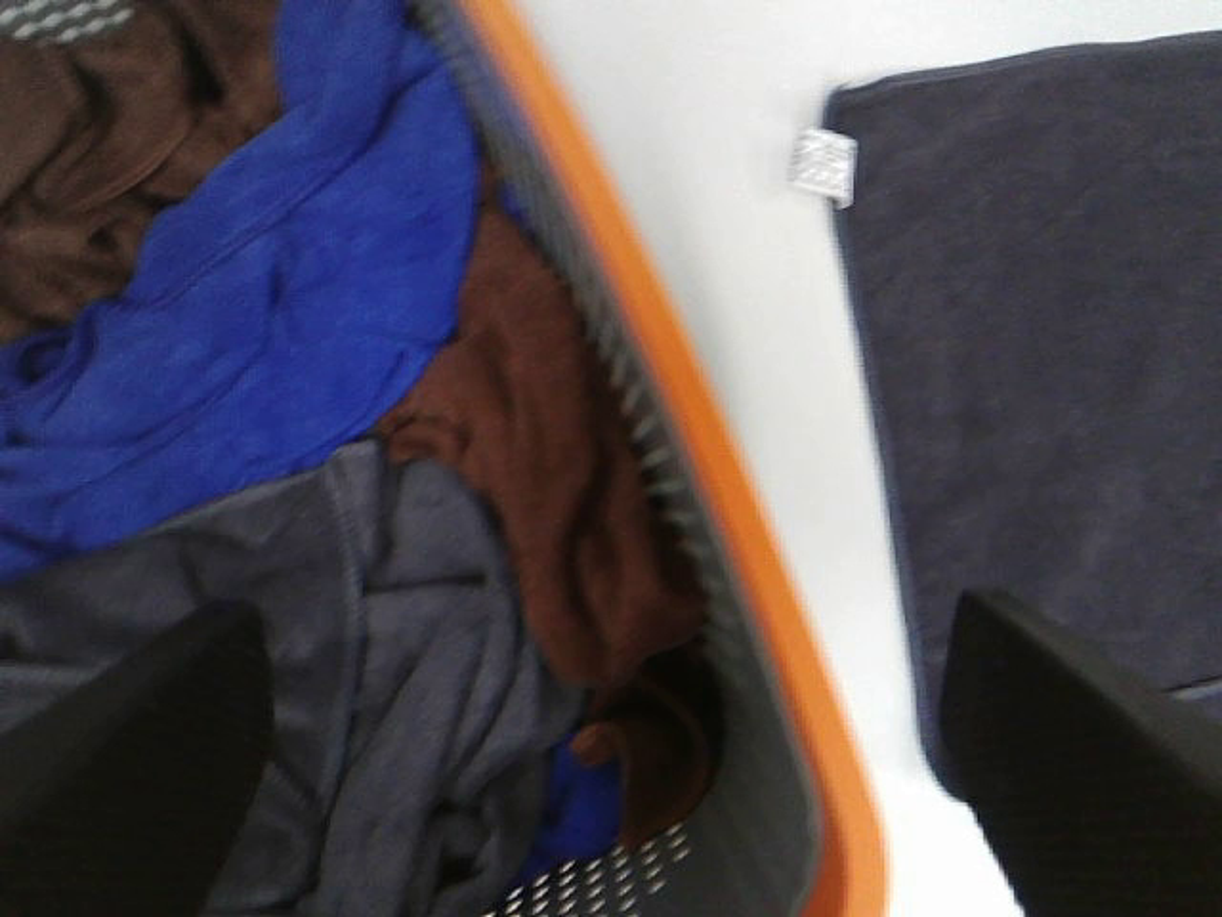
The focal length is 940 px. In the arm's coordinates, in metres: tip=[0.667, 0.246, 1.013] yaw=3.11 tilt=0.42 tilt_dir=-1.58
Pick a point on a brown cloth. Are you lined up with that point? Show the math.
Brown cloth: at (556, 497)
Spot straight below the gripper: (599, 544)
Gap right in the image ≈ -0.014 m
Gap up in the image ≈ 0.015 m
Image right, in the arm's axes = (cos(yaw), sin(yaw)) = (cos(3.11), sin(3.11)) = (-1.000, 0.032)
Image up, in the arm's axes = (-sin(yaw), cos(yaw)) = (-0.032, -1.000)
Move = gap right × image right + gap up × image up = -0.014 × (-1.000, 0.032) + 0.015 × (-0.032, -1.000) = (0.014, -0.015) m
Target = tip + move = (0.667, 0.246) + (0.014, -0.015) = (0.681, 0.231) m
Distance to move = √(0.014² + (-0.015)²) = 0.021 m
Lined up (within 0.02 m)? 0.021 ≥ 0.02, so no
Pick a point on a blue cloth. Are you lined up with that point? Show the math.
Blue cloth: at (251, 325)
Spot straight below the gripper: (599, 544)
Gap right in the image ≈ -0.133 m
Gap up in the image ≈ 0.077 m
Image right, in the arm's axes = (cos(yaw), sin(yaw)) = (cos(3.11), sin(3.11)) = (-1.000, 0.032)
Image up, in the arm's axes = (-sin(yaw), cos(yaw)) = (-0.032, -1.000)
Move = gap right × image right + gap up × image up = -0.133 × (-1.000, 0.032) + 0.077 × (-0.032, -1.000) = (0.131, -0.081) m
Target = tip + move = (0.667, 0.246) + (0.131, -0.081) = (0.798, 0.165) m
Distance to move = √(0.131² + (-0.081)²) = 0.154 m
Lined up (within 0.02 m)? 0.154 ≥ 0.02, so no
